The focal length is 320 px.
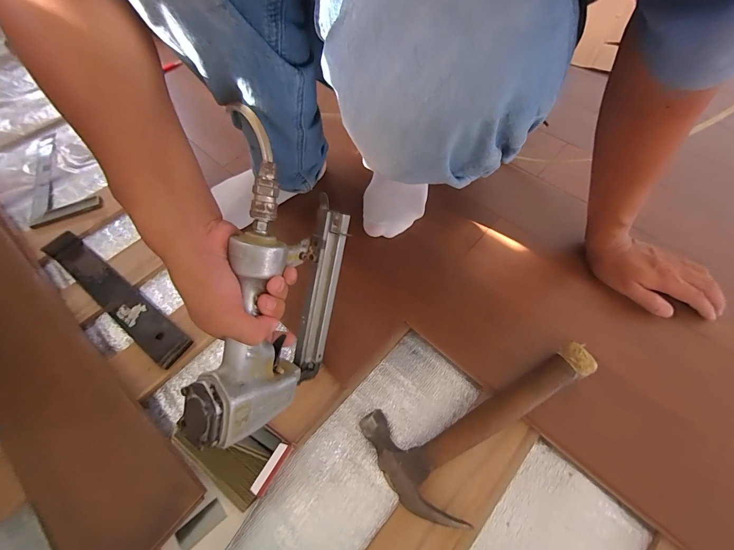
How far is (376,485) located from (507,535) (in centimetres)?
15.0

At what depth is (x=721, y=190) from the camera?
3.375 feet

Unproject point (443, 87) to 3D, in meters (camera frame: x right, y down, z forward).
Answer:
(0.037, -0.089, 0.153)

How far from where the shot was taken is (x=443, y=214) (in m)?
0.54

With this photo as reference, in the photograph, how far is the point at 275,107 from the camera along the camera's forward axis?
300mm

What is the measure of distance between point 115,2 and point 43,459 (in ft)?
1.56

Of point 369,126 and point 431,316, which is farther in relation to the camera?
point 431,316

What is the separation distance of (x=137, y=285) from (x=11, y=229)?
291 mm

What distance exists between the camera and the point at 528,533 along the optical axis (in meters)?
0.35

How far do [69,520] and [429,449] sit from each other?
399mm

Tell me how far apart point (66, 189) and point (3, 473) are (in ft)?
1.57

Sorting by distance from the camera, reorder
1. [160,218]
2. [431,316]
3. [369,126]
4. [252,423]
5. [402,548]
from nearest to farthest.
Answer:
1. [369,126]
2. [160,218]
3. [252,423]
4. [402,548]
5. [431,316]

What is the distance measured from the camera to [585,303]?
492mm

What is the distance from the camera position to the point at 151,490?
365 millimetres

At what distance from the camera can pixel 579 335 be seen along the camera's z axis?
0.49 meters

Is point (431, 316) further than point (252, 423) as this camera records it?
Yes

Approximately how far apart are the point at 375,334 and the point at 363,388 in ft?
0.39

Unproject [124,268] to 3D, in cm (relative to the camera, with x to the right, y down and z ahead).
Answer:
(-39.2, -1.0, 51.8)

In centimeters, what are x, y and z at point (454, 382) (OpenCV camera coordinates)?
(11.6, 14.3, 42.6)

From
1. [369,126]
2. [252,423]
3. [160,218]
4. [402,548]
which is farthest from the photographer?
[402,548]

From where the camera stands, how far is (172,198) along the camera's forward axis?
10.15 inches

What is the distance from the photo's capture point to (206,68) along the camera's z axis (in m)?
0.26

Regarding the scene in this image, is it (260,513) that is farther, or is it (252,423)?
(260,513)
